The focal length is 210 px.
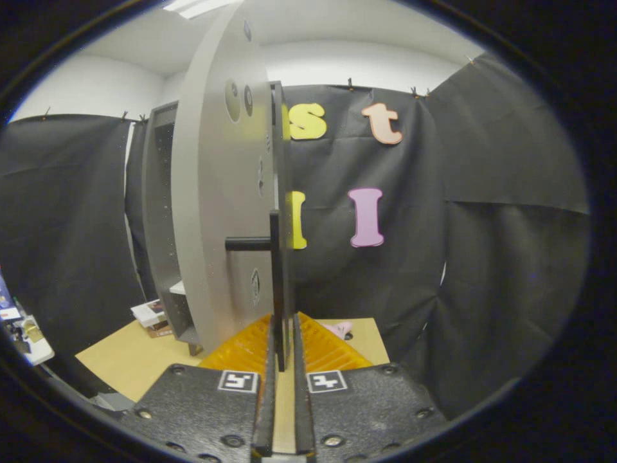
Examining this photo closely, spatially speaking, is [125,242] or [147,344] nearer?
[147,344]

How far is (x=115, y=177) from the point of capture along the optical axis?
81.6cm

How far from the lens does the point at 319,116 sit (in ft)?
2.893

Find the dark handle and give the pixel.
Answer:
[249, 244]

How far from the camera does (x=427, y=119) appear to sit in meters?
0.808

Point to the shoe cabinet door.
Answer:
(223, 193)

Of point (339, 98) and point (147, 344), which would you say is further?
point (339, 98)

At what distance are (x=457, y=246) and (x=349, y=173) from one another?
62.5 centimetres

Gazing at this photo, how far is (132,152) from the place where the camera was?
0.898 metres

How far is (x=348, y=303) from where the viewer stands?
38.81 inches

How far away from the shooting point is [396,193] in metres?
0.890

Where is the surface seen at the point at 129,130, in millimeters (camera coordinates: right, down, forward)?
(-1145, -807, 853)

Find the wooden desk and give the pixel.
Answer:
[134, 360]

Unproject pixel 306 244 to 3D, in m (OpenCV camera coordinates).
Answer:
(-0.009, 0.069, 0.966)

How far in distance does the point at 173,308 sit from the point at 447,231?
117.9 cm

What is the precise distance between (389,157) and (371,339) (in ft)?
2.927

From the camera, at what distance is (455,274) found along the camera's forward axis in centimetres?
78.6

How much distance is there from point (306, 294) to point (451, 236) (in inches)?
30.75

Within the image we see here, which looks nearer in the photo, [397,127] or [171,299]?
[171,299]

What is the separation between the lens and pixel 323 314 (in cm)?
100.7
